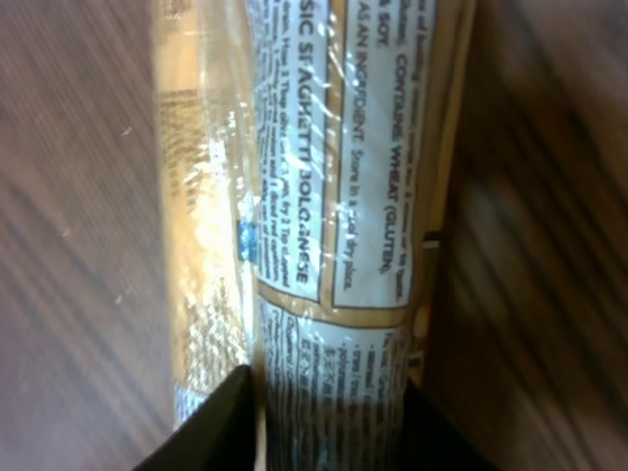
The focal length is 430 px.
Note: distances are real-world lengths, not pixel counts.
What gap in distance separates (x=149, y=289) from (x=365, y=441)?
99 millimetres

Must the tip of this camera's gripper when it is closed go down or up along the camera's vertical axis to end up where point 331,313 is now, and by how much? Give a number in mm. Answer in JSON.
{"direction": "up", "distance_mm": 22}

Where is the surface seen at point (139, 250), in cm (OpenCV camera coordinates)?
(-5.9, 0.5, 14.4)

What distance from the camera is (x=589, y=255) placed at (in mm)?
88

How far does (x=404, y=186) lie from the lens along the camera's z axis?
6.2 cm

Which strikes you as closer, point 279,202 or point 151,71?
point 279,202

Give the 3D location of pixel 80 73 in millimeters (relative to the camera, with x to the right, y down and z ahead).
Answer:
(-77, -53, 141)

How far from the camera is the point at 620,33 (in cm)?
7.9

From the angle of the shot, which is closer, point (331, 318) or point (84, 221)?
point (331, 318)

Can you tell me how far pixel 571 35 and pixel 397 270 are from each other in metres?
0.062

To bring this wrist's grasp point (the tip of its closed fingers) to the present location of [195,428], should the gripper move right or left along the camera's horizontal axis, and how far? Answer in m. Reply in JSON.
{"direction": "left", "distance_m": 0.021}

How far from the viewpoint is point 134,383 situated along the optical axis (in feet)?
0.519

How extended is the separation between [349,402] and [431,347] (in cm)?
4.4

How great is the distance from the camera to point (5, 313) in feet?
0.612

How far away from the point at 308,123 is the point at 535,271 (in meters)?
0.064

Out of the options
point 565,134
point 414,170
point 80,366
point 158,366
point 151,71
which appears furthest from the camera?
point 80,366

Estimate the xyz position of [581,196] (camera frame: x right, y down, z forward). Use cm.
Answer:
(5.6, -0.8, 8.7)

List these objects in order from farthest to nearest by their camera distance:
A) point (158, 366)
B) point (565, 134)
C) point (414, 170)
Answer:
point (158, 366), point (565, 134), point (414, 170)

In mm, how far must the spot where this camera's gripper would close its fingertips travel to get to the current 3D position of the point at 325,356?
31

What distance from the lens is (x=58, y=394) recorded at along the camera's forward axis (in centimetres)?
18.1

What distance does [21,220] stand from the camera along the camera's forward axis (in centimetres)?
16.9

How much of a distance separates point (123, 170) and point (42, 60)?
0.167 ft

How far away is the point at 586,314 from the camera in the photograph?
0.090 meters

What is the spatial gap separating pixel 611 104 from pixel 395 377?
2.68 inches

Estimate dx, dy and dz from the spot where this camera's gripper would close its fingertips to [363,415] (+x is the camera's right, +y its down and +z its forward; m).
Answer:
(0.006, -0.005, -0.025)

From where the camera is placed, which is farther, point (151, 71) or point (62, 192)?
point (62, 192)

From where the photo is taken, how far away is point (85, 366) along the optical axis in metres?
0.169
